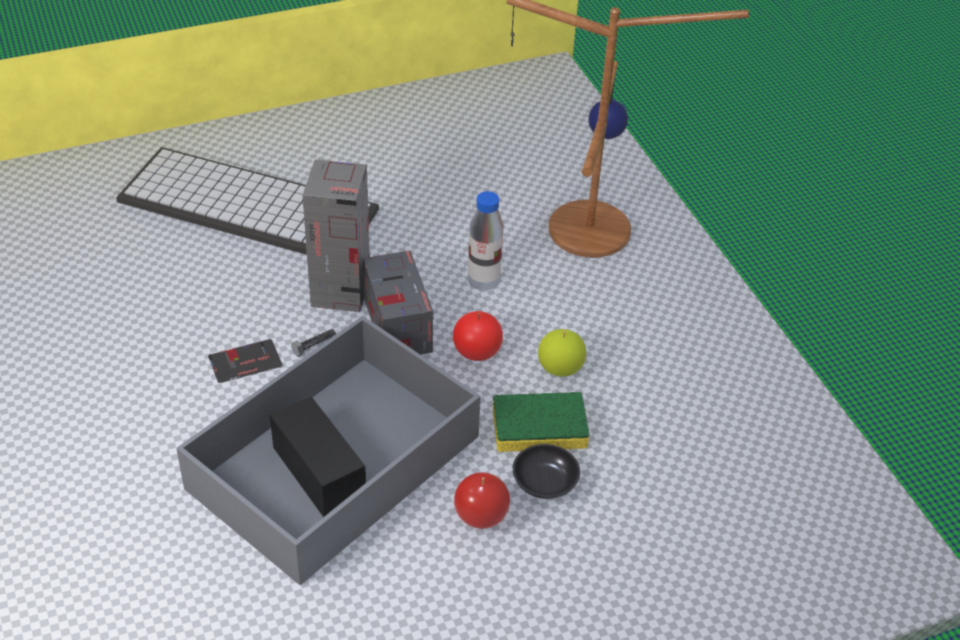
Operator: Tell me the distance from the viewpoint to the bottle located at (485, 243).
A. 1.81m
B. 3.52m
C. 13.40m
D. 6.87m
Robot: A.
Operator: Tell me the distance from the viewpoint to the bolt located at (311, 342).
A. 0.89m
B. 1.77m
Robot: B.
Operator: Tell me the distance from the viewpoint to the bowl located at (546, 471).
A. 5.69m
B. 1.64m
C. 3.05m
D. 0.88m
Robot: B.
